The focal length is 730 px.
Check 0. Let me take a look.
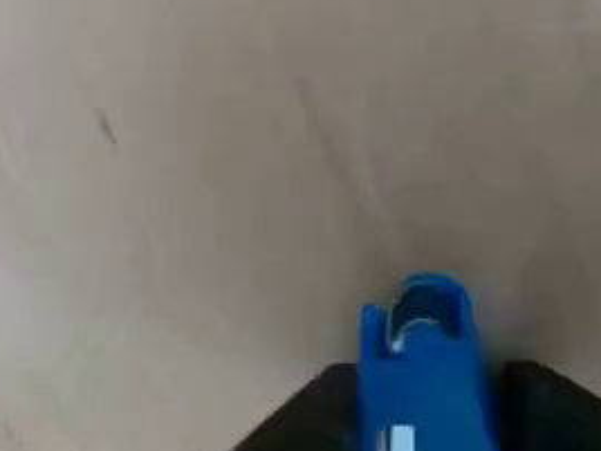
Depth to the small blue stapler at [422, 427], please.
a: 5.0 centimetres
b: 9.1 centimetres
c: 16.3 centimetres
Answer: b
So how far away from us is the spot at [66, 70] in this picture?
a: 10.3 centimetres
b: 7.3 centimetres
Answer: a
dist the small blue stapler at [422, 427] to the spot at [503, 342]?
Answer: 2.0 centimetres
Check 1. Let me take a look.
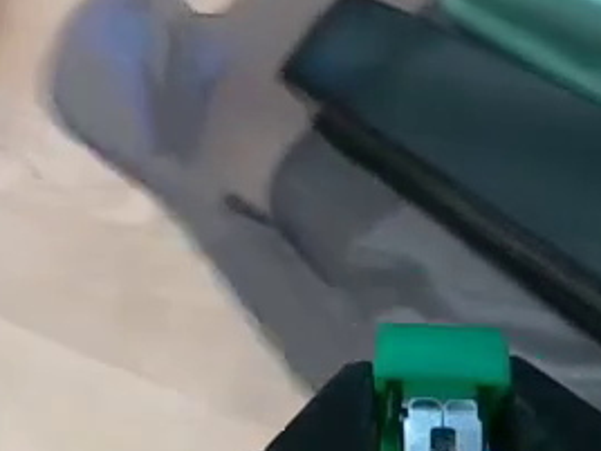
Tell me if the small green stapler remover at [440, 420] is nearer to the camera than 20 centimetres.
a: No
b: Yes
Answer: b
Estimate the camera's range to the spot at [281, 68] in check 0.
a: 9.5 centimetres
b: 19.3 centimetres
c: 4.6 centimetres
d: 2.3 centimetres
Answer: a
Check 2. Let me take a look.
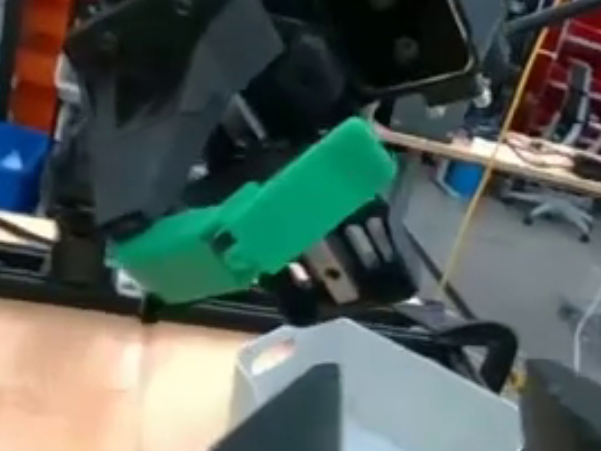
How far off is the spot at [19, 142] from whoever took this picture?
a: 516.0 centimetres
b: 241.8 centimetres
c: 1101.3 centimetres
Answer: b
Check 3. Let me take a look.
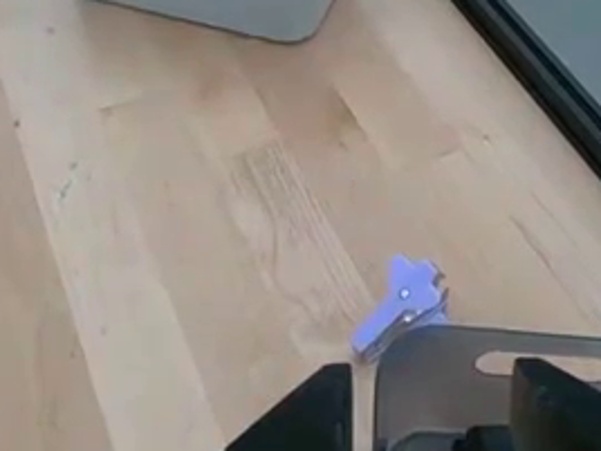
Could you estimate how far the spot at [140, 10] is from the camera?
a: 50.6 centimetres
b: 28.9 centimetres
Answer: a
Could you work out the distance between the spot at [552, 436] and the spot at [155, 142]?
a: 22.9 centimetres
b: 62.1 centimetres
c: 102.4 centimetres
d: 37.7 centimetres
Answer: d
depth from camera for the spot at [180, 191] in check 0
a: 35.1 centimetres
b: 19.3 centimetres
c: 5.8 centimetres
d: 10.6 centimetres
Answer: d
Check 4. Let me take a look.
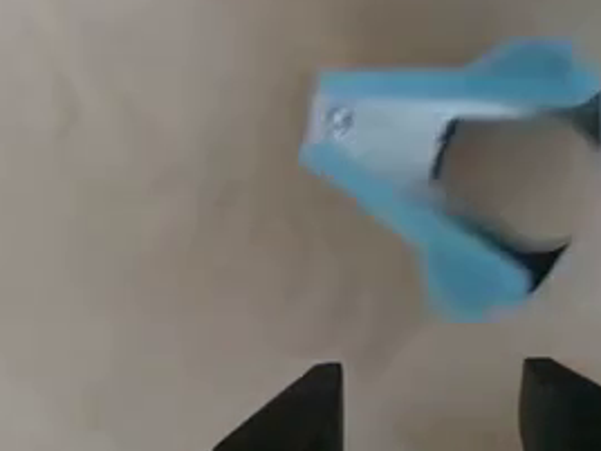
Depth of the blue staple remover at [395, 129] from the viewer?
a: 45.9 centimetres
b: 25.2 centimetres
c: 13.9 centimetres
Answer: c
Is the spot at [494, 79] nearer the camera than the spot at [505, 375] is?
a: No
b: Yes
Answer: b
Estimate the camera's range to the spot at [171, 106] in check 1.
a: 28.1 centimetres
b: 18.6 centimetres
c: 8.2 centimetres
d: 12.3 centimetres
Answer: a
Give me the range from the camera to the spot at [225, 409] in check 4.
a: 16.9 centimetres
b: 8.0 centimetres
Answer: a
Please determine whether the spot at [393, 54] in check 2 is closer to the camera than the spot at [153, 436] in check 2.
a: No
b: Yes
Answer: b
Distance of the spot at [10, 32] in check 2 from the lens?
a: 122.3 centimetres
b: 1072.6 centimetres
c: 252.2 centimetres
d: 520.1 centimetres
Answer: c
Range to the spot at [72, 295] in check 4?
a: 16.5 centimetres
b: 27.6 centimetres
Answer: a
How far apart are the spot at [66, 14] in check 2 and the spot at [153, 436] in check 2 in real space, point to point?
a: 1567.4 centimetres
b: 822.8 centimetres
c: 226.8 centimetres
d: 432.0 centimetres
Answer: c
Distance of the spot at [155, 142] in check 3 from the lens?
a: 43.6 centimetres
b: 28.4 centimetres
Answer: a
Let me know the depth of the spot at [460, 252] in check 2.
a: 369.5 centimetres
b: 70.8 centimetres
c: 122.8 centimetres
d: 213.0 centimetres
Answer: a
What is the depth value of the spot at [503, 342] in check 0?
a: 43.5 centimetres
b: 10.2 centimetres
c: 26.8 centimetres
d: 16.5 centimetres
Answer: b
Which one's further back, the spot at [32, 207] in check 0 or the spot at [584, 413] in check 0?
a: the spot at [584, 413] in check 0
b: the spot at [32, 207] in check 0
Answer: b
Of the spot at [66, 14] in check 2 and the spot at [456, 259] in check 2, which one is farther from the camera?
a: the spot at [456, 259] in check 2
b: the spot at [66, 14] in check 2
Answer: a
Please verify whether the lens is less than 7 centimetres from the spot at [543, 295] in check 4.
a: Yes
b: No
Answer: b
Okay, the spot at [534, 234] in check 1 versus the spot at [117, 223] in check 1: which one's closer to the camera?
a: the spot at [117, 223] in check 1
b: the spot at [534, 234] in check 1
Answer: b
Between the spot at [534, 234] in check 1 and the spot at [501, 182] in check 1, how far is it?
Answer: 1.4 centimetres
